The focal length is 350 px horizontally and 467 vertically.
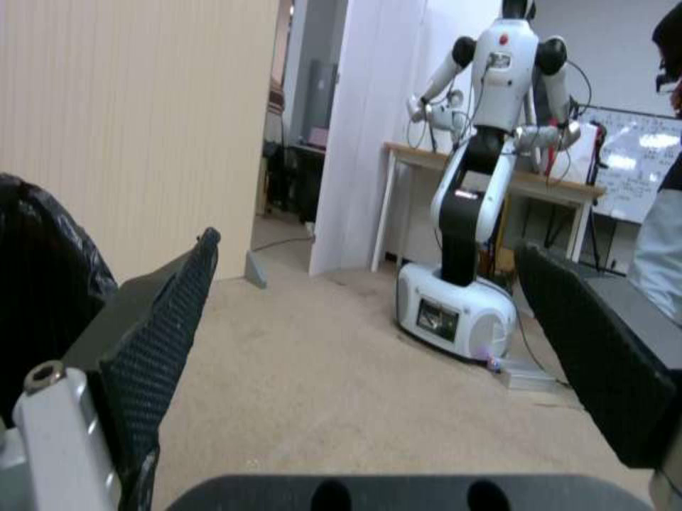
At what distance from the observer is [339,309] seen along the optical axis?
1594 millimetres

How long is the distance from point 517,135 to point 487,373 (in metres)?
0.784

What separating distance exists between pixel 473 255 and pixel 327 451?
0.920m

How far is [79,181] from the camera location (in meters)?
1.039

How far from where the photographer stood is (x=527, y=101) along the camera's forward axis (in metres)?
1.595

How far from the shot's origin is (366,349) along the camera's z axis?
129.7 cm

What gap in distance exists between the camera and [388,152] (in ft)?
7.742

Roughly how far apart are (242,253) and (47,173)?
2.426 ft

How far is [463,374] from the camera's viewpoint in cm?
131.5

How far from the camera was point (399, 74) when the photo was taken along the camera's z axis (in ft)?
7.712

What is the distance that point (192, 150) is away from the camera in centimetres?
130.3

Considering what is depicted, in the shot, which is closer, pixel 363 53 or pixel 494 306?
pixel 494 306

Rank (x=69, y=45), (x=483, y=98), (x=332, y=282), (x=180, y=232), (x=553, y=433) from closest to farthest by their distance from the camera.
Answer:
(x=69, y=45)
(x=553, y=433)
(x=180, y=232)
(x=483, y=98)
(x=332, y=282)

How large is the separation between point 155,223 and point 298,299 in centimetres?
62.7

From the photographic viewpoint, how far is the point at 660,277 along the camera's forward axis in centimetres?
120.4

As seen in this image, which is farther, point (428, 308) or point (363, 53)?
point (363, 53)

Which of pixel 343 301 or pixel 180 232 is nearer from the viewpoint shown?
pixel 180 232

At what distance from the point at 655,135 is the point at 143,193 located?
4.211m

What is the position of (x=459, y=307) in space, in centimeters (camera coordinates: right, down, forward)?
(46.5, 15.3, 135.8)

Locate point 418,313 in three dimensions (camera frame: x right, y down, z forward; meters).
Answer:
(0.320, 0.180, 1.447)

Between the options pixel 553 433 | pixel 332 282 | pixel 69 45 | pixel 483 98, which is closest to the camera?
pixel 69 45

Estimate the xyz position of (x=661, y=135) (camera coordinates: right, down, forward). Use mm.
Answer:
(2973, -836, 3210)

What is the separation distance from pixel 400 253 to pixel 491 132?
1272mm
